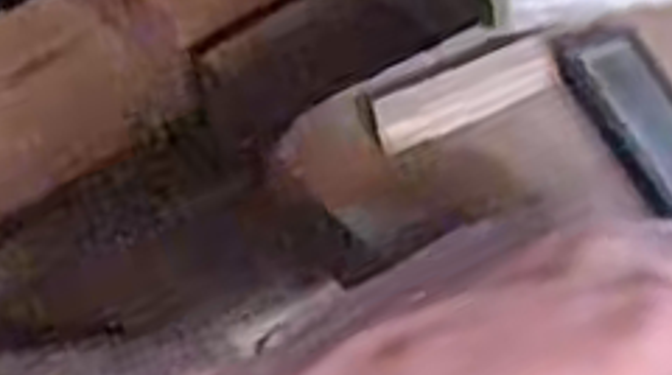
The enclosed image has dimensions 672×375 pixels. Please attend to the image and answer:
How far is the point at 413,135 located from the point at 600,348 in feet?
0.49

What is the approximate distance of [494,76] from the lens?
0.49 metres

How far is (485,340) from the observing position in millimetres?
352

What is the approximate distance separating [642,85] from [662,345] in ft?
0.50

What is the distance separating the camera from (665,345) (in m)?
0.35

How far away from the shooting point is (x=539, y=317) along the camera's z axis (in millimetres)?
353

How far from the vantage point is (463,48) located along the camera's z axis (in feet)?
1.64

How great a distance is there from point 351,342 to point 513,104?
0.15 m

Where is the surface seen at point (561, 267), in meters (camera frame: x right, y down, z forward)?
(0.051, 0.018, 0.361)

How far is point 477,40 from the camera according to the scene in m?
0.50

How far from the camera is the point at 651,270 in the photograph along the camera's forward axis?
1.179ft

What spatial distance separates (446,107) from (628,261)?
0.452 feet

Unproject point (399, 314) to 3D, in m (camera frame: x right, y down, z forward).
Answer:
(0.014, 0.029, 0.364)

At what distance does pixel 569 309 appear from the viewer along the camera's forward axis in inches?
13.88

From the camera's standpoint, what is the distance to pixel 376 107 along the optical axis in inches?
19.12

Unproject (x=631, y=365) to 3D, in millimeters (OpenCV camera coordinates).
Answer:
(63, 38, 344)
